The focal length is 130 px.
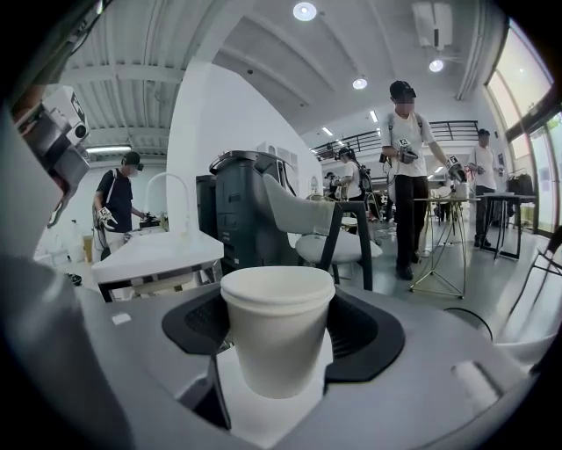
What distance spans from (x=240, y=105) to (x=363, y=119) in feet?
16.703

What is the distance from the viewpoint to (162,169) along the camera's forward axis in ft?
9.194

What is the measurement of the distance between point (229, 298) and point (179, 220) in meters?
1.169

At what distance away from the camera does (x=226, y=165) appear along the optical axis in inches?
36.29

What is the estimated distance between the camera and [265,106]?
254.2cm

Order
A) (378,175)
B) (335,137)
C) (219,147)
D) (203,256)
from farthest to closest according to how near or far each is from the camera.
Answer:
(335,137) → (378,175) → (219,147) → (203,256)

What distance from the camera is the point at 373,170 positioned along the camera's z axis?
4.562 meters

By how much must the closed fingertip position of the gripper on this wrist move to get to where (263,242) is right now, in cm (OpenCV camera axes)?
(-10.8, 8.7, 78.7)

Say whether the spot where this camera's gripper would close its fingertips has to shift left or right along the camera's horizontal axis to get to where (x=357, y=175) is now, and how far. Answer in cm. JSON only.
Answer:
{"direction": "right", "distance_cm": 109.4}

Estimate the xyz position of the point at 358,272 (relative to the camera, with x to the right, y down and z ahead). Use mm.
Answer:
(723, 468, 1088)

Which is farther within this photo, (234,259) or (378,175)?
(378,175)

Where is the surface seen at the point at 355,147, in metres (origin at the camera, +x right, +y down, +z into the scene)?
(3.064, -3.061, 4.643)

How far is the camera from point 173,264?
354 mm

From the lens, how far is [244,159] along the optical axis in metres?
0.827

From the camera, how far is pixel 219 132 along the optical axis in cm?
181.4

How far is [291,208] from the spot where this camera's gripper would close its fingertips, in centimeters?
40.3

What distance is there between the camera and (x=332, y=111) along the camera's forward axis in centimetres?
439.7

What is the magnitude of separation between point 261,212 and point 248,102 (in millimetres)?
2824

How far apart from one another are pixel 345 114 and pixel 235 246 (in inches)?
256.28

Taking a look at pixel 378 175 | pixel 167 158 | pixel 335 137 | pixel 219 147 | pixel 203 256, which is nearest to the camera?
pixel 203 256

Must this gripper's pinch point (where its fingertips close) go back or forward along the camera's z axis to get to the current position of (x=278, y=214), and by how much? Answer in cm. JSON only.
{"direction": "forward", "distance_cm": 46.3}

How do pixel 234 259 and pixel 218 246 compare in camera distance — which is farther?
pixel 234 259

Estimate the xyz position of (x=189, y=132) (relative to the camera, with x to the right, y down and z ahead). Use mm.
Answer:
(-777, -759, 872)

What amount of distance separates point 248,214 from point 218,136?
71.06 inches

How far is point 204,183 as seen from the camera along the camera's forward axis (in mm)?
1316

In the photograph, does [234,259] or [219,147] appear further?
[219,147]

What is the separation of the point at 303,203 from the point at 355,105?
250.91 inches
